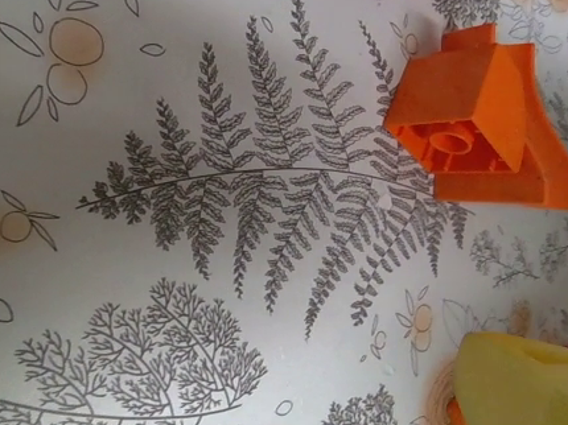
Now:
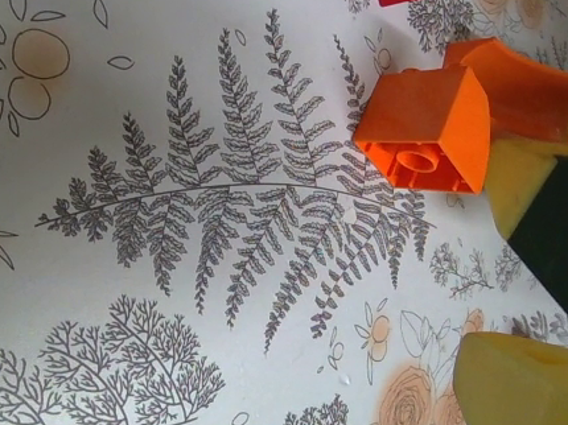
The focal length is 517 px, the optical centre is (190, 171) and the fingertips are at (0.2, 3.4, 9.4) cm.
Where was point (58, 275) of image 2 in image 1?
[99, 257]
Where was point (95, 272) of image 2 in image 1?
[135, 255]
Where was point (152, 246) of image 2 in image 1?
[189, 229]
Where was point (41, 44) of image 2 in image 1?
[76, 32]
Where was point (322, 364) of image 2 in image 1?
[365, 353]
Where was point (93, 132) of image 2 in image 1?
[128, 117]
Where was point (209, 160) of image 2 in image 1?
[242, 144]
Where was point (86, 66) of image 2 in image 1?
[120, 53]
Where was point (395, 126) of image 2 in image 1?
[426, 107]
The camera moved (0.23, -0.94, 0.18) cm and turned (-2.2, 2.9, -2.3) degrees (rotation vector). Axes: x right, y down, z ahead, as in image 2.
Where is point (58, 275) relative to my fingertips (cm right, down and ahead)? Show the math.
Same point in image 1: (99, 257)
Lens distortion: small
With the camera's turn undone = (99, 257) rotated by (2.2, -2.9, 2.3) degrees = (69, 233)
Shift in y = 233 - 275 = -42 px
Pixels from centre = 233 - 171 = 62 px
Depth = (focal length × move down - pixels from centre × move ahead) / shift = (517 × (-0.94) - 62 × 0.18) / (-42) = (-485.98 - 11.16) / (-42) = -497.14 / (-42) = 11.8 cm
Right of the camera = (x - centre x) × depth / focal length = (58 - 190) × 11.8 / 517 = -3.0 cm
Down from the camera = (y - centre y) × depth / focal length = (275 - 171) × 11.8 / 517 = 2.4 cm
From the fingertips = (right, down, depth) - fingertips = (-3.0, 2.4, 11.8) - (0.2, 3.4, 9.4) = (-3.2, -1.0, 2.4) cm
Is that point where the fingertips would close? no
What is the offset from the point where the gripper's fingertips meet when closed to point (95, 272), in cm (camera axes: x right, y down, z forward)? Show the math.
Same point in image 1: (135, 255)
Lens distortion: small
With the camera's turn undone = (135, 255) rotated by (2.2, -2.9, 2.3) degrees = (106, 232)
Shift in y = 232 - 272 = -40 px
Pixels from centre = 232 - 171 = 61 px
Depth = (focal length × move down - pixels from centre × move ahead) / shift = (517 × (-0.94) - 61 × 0.18) / (-40) = (-485.98 - 10.98) / (-40) = -496.96 / (-40) = 12.4 cm
Right of the camera = (x - centre x) × depth / focal length = (95 - 190) × 12.4 / 517 = -2.3 cm
Down from the camera = (y - centre y) × depth / focal length = (272 - 171) × 12.4 / 517 = 2.4 cm
From the fingertips = (right, down, depth) - fingertips = (-2.3, 2.4, 12.4) - (0.2, 3.4, 9.4) = (-2.5, -1.0, 3.0) cm
Is that point where the fingertips would close? no
